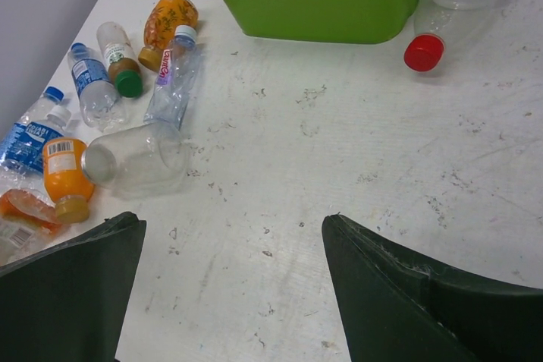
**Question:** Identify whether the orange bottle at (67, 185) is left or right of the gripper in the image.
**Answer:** left

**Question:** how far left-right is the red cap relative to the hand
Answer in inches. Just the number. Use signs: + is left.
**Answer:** -6.9

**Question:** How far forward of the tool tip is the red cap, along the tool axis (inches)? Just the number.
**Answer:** 8.0

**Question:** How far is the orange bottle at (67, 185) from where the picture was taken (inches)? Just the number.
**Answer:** 17.3

